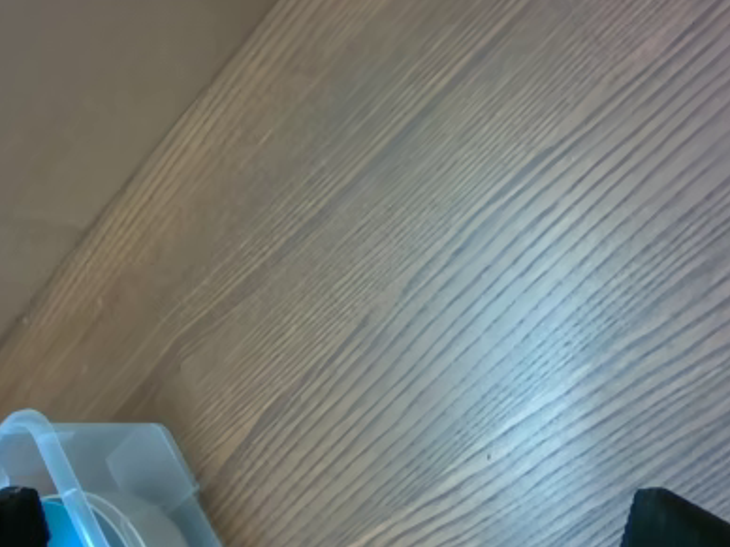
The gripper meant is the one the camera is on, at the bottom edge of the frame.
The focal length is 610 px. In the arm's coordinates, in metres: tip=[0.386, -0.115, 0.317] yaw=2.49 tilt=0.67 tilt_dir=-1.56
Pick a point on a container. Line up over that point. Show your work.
Container: at (108, 470)
Going straight down, the gripper lands at: (551, 393)
Offset right in the picture ≈ -0.332 m
Offset up in the picture ≈ -0.071 m
Picture right, in the arm's axes = (cos(yaw), sin(yaw)) = (cos(2.49), sin(2.49)) = (-0.795, 0.606)
Picture up, in the arm's axes = (-sin(yaw), cos(yaw)) = (-0.606, -0.795)
Move = offset right · picture right + offset up · picture up = -0.332 · (-0.795, 0.606) + (-0.071) · (-0.606, -0.795) = (0.307, -0.145) m
New position = tip + move = (0.386, -0.115) + (0.307, -0.145) = (0.693, -0.260) m
Length of the move = √(0.307² + (-0.145)²) = 0.340 m
Lined up before the move (within 0.02 m)? 0.340 ≥ 0.02, so no
